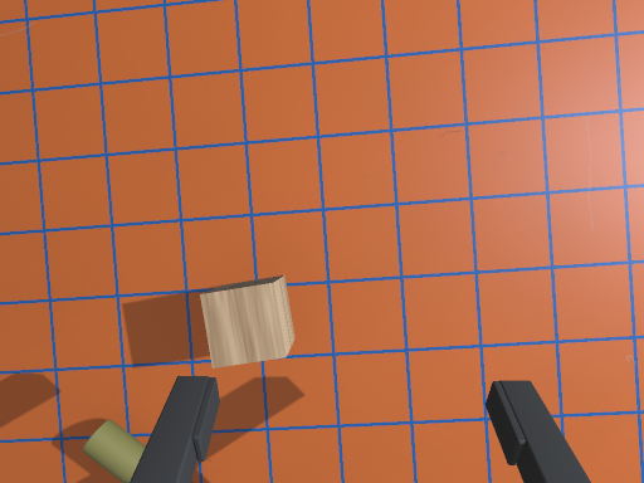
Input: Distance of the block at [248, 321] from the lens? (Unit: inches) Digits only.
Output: 5.8
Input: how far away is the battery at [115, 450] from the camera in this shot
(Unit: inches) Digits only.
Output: 6.5
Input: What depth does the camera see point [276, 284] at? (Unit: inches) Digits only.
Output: 5.9
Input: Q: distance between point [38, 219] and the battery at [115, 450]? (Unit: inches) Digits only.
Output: 3.9
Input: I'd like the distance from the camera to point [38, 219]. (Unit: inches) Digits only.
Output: 7.0
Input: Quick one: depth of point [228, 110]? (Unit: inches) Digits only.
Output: 6.8
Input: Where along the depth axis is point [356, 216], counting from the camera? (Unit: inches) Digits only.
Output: 6.7
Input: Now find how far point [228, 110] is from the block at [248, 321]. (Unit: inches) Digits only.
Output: 3.4
